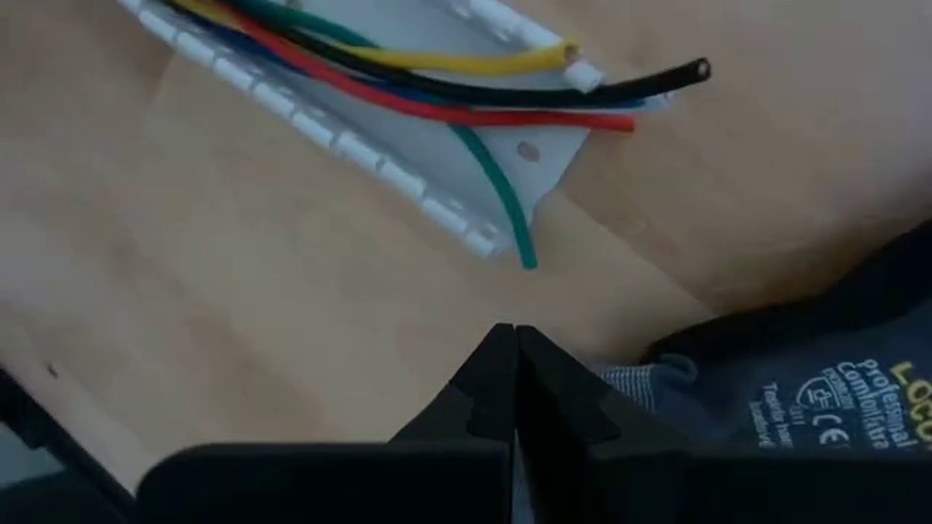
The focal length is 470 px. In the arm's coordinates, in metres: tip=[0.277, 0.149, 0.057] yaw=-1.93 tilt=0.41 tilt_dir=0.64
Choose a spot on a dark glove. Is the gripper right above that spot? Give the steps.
Dark glove: pixel (816, 393)
Where the gripper would land: (557, 298)
Error right in the image ≈ 0.073 m
Error up in the image ≈ -0.018 m
Image right, in the arm's axes = (cos(yaw), sin(yaw)) = (cos(-1.93), sin(-1.93)) = (-0.352, -0.936)
Image up, in the arm's axes = (-sin(yaw), cos(yaw)) = (0.936, -0.352)
Move = error right × image right + error up × image up = 0.073 × (-0.352, -0.936) + (-0.018) × (0.936, -0.352) = (-0.043, -0.062) m
Goal = tip + move = (0.277, 0.149) + (-0.043, -0.062) = (0.234, 0.087) m
Length of the move = √((-0.043)² + (-0.062)²) = 0.075 m
Lined up (within 0.02 m)? 0.075 ≥ 0.02, so no
